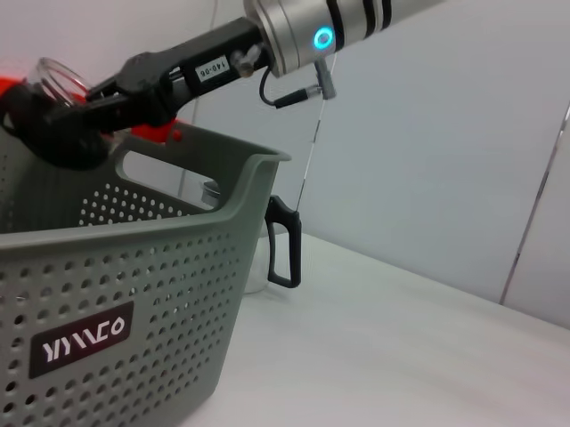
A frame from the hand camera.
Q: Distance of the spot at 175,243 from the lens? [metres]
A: ~0.292 metres
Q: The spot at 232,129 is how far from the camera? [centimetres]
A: ~74.6 centimetres
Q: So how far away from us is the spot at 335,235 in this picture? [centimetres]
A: ~101.0 centimetres
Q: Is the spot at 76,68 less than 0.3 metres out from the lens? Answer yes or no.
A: no
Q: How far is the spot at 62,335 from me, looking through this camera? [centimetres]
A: ~24.3 centimetres
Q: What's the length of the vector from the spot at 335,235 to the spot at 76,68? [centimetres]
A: ~60.8 centimetres
